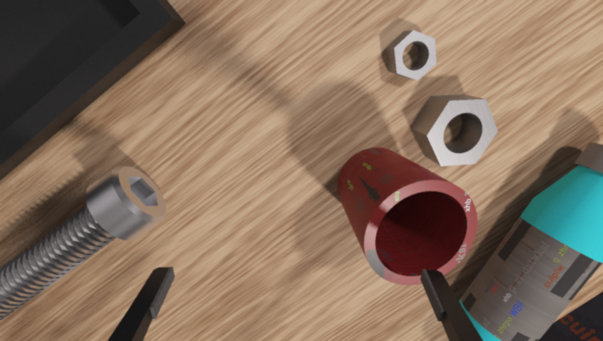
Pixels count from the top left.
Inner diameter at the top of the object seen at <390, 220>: 3.8 centimeters
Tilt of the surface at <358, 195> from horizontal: 87°
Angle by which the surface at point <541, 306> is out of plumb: 71°
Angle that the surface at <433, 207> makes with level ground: 87°
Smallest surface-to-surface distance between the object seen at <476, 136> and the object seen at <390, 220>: 1.0 centimeters
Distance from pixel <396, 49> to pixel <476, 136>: 6.0 centimeters
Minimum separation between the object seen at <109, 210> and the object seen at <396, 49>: 12.4 centimeters
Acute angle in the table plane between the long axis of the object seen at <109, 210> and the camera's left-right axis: 34°
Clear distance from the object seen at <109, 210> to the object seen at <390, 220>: 8.3 centimeters
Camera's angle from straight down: 22°
